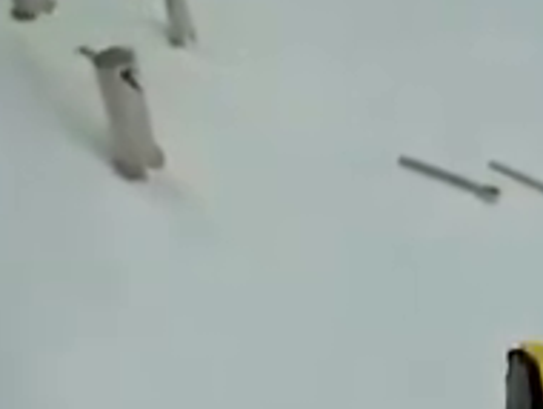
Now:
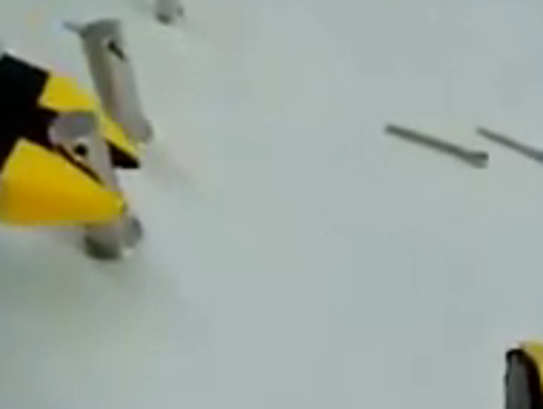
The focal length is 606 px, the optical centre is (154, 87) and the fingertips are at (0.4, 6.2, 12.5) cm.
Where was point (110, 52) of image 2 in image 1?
[123, 81]
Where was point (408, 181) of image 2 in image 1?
[418, 213]
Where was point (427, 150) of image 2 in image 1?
[438, 183]
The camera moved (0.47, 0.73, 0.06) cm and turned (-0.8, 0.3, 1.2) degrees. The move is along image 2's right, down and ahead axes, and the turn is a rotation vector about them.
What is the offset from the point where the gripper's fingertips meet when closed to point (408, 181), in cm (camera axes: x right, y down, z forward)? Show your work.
Same point in image 1: (418, 213)
Lens distortion: too large to triangulate
Depth by eye ≈ 24.7 cm
Right of the camera ≈ 11.1 cm
Down from the camera ≈ 4.1 cm
From the fingertips = (right, down, depth) − fingertips = (11.1, 4.1, 24.7) − (0.4, 6.2, 12.5) = (10.7, -2.1, 12.2) cm
Between the fingers? no
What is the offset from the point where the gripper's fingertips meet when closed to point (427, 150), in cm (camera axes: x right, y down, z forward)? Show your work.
Same point in image 1: (438, 183)
Lens distortion: too large to triangulate
Depth by eye ≈ 25.9 cm
Right of the camera ≈ 12.6 cm
Down from the camera ≈ 2.9 cm
From the fingertips = (right, down, depth) − fingertips = (12.6, 2.9, 25.9) − (0.4, 6.2, 12.5) = (12.2, -3.3, 13.4) cm
Between the fingers? no
